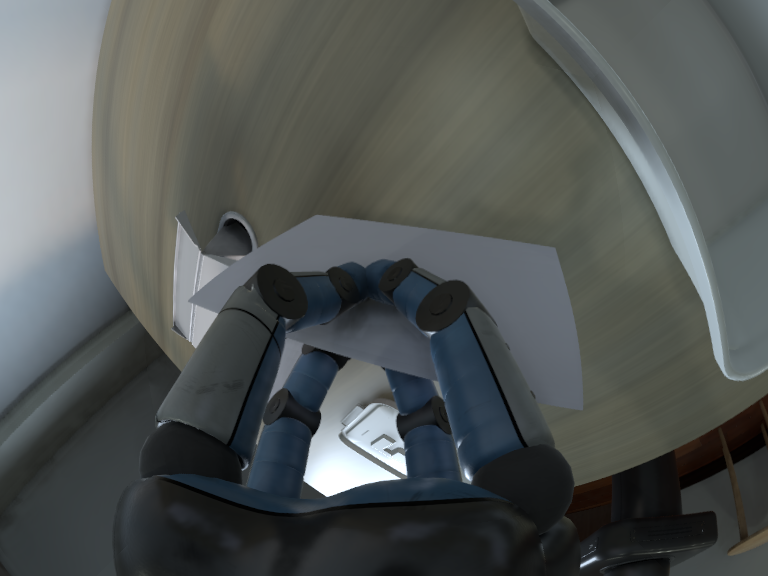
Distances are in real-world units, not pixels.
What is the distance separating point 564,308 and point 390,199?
17.1 cm

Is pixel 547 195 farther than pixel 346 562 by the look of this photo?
Yes

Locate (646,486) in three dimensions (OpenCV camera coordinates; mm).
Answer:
(527, 398, 362)

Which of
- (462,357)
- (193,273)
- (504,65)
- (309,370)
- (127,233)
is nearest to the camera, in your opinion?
(462,357)

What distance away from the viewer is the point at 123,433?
1279mm

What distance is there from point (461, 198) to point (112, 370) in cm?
194.2

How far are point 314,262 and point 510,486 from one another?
5.83 inches

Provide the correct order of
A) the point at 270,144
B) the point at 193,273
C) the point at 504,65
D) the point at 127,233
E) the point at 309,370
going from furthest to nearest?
the point at 127,233
the point at 193,273
the point at 270,144
the point at 504,65
the point at 309,370

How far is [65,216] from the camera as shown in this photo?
573mm

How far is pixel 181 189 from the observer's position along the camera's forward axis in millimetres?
361

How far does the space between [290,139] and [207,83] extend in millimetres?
148

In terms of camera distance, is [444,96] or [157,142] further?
[157,142]

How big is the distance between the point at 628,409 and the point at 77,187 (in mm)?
1310

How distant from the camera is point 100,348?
1.034 meters

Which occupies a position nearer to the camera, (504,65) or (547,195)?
(504,65)

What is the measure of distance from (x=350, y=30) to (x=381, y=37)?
2.9 cm

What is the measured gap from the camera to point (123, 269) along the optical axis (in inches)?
25.45

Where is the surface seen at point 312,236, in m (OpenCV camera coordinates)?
(-0.048, -0.034, 0.199)

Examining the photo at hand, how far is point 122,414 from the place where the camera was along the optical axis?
133.9 centimetres

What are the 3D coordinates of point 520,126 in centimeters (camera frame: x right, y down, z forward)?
(9.5, -11.2, 17.9)

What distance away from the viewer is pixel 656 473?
1.209 feet

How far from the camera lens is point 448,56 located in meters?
0.172

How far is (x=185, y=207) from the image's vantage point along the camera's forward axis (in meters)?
0.376
